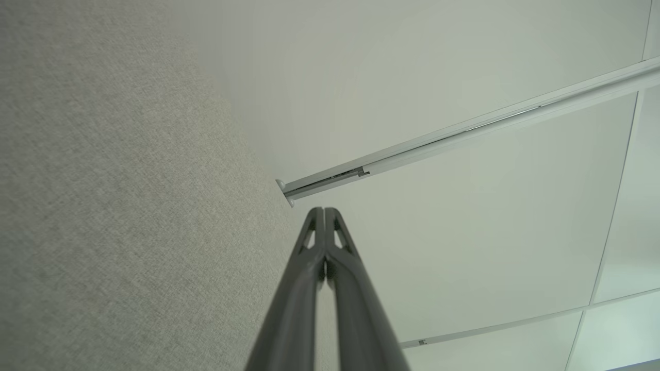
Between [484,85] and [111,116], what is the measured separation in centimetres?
76.4

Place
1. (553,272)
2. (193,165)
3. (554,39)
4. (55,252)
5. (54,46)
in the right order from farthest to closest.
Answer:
(553,272), (554,39), (193,165), (54,46), (55,252)

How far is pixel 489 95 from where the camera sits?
2.150 ft

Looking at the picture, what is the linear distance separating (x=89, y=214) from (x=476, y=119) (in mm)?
805

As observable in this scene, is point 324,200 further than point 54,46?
Yes

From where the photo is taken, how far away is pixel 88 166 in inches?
5.78

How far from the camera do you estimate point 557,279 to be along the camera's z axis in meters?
1.033

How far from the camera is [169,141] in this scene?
0.711ft

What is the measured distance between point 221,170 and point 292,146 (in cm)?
47.6

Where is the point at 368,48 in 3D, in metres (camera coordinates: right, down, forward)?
(0.093, -0.361, 0.606)

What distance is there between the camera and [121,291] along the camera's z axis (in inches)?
5.62

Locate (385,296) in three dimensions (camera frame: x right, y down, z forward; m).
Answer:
(0.242, 0.429, 1.093)

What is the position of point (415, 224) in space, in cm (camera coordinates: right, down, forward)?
(30.0, 9.4, 88.6)

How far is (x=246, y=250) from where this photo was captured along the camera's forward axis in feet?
0.881

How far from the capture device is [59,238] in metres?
0.123

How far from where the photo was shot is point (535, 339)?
1226 mm

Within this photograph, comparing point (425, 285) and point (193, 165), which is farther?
point (425, 285)

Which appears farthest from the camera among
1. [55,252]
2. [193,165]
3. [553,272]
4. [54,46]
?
[553,272]

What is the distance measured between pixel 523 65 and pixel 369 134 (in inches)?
16.37

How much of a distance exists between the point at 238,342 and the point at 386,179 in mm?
662

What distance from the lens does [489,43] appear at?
1.940 ft

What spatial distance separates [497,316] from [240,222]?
1.371 metres

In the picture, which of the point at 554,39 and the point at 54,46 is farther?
the point at 554,39
